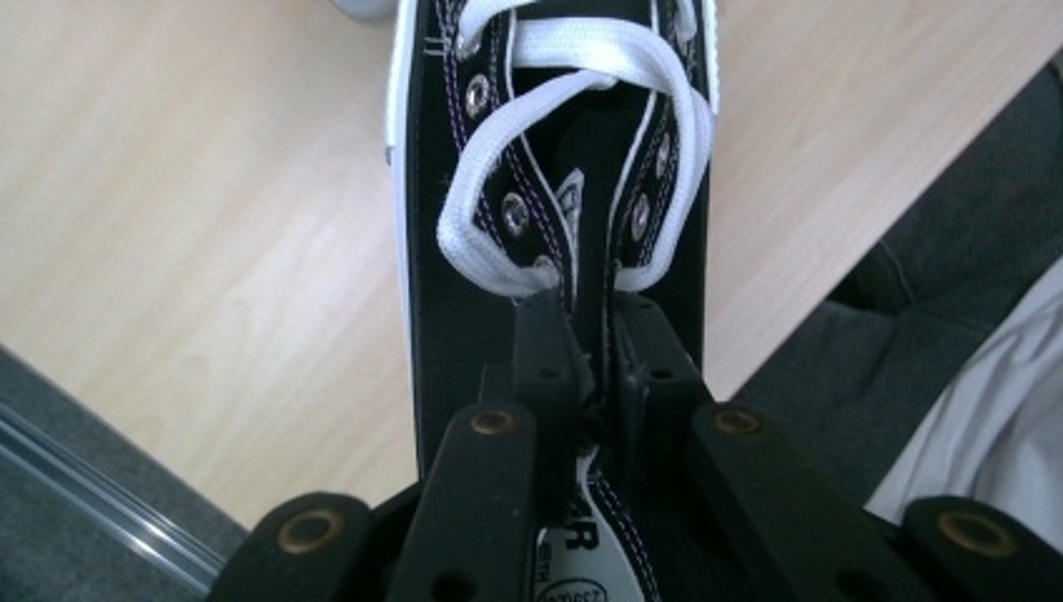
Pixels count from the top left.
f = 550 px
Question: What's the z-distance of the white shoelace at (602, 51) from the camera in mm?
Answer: about 138 millimetres

